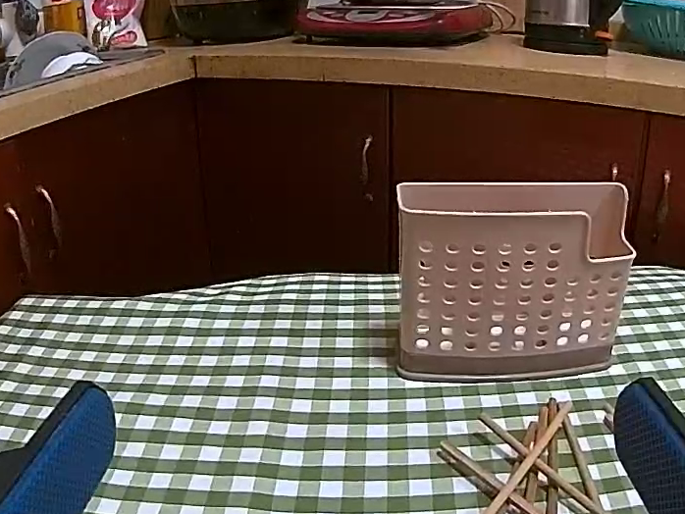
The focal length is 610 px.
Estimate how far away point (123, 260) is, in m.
0.88
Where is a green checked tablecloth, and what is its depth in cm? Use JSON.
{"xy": [249, 430], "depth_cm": 41.7}
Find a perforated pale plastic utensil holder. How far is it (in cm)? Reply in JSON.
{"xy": [511, 294], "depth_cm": 43.9}
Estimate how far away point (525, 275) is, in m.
0.43
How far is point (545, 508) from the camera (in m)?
0.34
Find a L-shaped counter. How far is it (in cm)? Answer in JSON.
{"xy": [465, 72], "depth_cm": 79.9}
